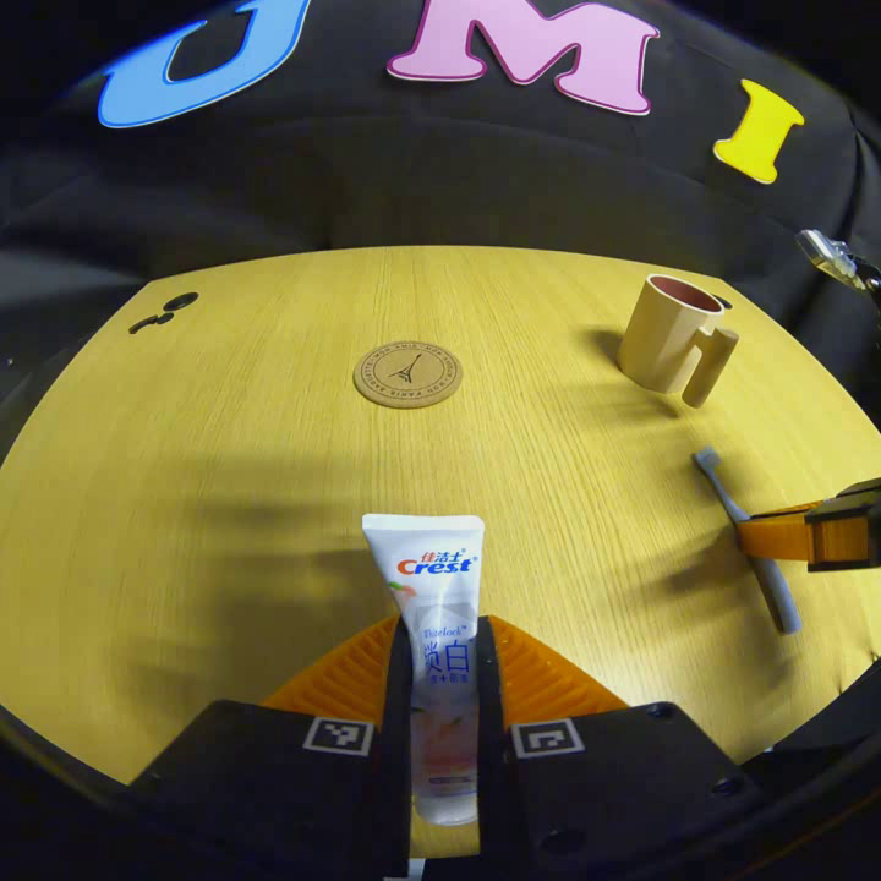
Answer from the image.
the round coaster at (x=408, y=373) grip opening: 92 millimetres
closer to viewer the toothpaste at (x=432, y=587) vs the round coaster at (x=408, y=373): The toothpaste
the desk at (x=218, y=488) distance to camera: 233 millimetres
